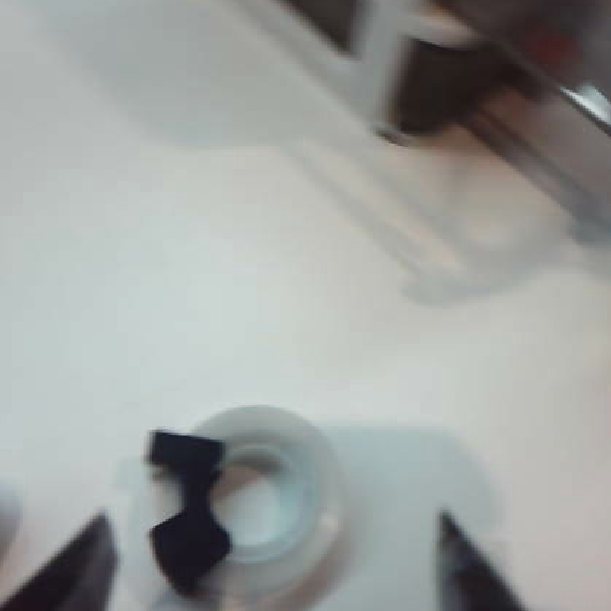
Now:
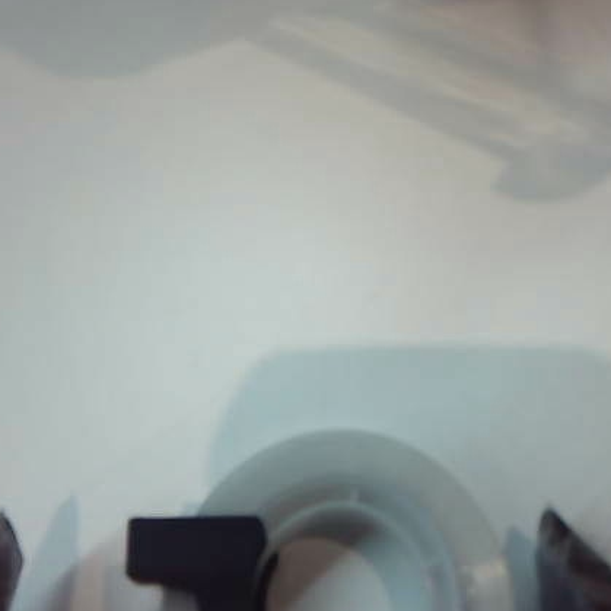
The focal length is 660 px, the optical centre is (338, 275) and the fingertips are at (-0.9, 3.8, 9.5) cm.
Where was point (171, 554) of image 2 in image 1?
[173, 453]
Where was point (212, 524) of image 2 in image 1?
[197, 441]
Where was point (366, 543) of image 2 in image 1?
[272, 474]
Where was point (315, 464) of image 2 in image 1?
[256, 423]
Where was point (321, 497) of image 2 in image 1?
[259, 441]
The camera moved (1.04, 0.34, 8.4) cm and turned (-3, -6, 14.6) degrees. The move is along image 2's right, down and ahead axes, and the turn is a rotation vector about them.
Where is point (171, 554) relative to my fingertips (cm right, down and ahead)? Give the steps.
In image 1: (173, 453)
Lens distortion: small
Without the rotation = (173, 453) rotated by (3, 6, -14.6) degrees = (290, 440)
Shift in x = 290 - 171 = 119 px
Pixels from centre = 290 - 338 = -48 px
Depth = (focal length * move right - pixels from centre * move ahead) / shift = (660 * 1.04 - (-48) * 8.4) / 119 = (686.4 - (-403.2)) / 119 = 1089.6 / 119 = 9.2 cm
Right of the camera = (x - centre x) * depth / focal length = (171 - 338) * 9.2 / 660 = -2.3 cm
Down from the camera = (y - centre y) * depth / focal length = (554 - 275) * 9.2 / 660 = 3.9 cm
Offset = (right, down, depth) - fingertips = (-2.3, 3.9, 9.2) - (-0.9, 3.8, 9.5) = (-1.4, 0.1, -0.3) cm
Between the fingers? yes
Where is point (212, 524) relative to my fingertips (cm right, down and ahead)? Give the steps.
In image 1: (197, 441)
Lens distortion: small
Without the rotation = (197, 441) rotated by (3, 6, -14.6) degrees = (309, 424)
Shift in y = 424 - 524 = -100 px
Pixels from centre = 424 - 275 = 149 px
Depth = (focal length * move down - pixels from centre * move ahead) / shift = (660 * 0.34 - 149 * 8.4) / (-100) = (224.4 - 1251.6) / (-100) = -1027.2 / (-100) = 10.3 cm
Right of the camera = (x - centre x) * depth / focal length = (212 - 338) * 10.3 / 660 = -2.0 cm
Down from the camera = (y - centre y) * depth / focal length = (524 - 275) * 10.3 / 660 = 3.9 cm
Offset = (right, down, depth) - fingertips = (-2.0, 3.9, 10.3) - (-0.9, 3.8, 9.5) = (-1.1, 0.1, 0.8) cm
Between the fingers? maybe
